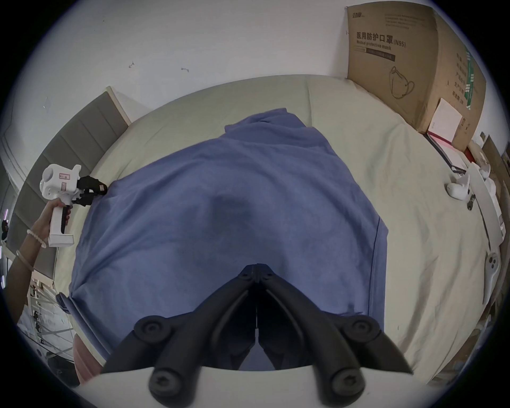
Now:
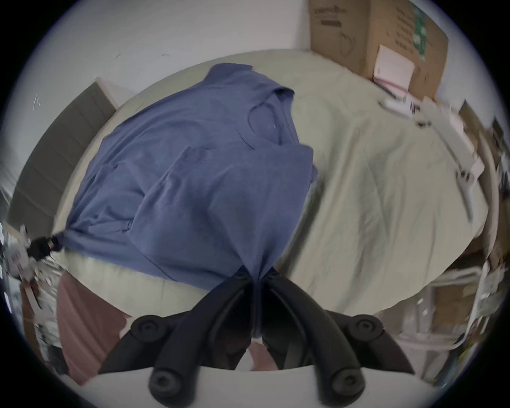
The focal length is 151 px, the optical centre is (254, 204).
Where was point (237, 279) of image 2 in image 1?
on the gripper
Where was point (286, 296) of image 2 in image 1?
on the gripper
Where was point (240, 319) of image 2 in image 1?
on the gripper
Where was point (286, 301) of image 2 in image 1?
on the gripper
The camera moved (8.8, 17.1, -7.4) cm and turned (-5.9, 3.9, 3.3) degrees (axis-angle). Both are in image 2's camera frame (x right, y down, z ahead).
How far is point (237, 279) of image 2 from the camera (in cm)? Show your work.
In image 1: it moves with the camera, so can't triangulate
Depth ~ 8.3 cm
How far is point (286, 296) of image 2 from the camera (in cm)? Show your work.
In image 1: it moves with the camera, so can't triangulate
Depth ~ 6.6 cm
